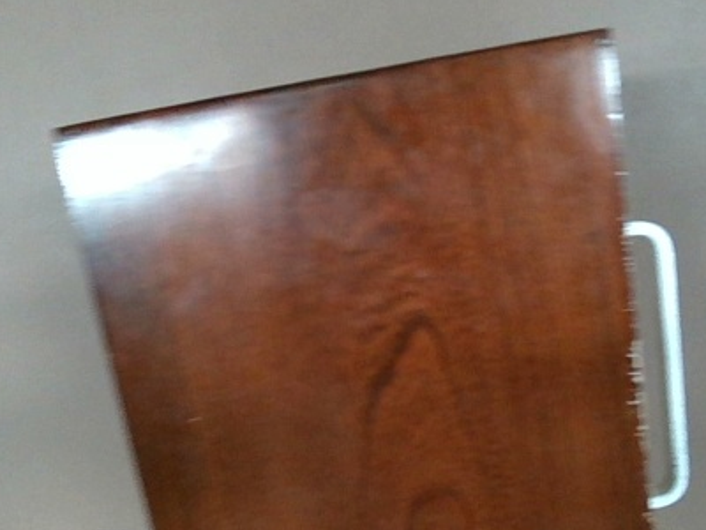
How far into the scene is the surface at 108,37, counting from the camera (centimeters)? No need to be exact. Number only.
54
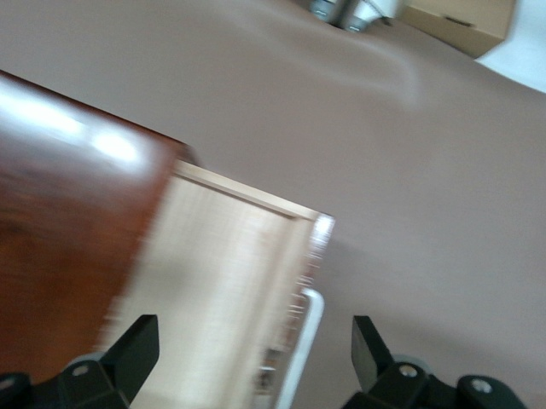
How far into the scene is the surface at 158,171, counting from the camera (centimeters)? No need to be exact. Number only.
28
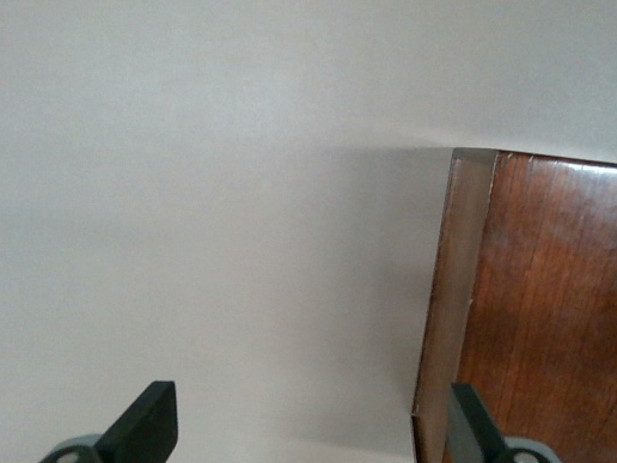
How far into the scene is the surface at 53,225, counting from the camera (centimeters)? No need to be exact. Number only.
62
